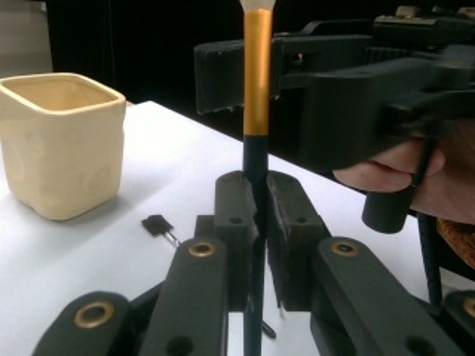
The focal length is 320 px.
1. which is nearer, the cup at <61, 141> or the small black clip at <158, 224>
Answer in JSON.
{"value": "cup"}
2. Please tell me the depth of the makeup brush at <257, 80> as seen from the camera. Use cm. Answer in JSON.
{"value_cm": 8.6}
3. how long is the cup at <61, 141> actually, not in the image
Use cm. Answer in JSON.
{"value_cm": 13.8}
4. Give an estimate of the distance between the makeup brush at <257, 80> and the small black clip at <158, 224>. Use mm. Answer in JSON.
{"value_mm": 255}
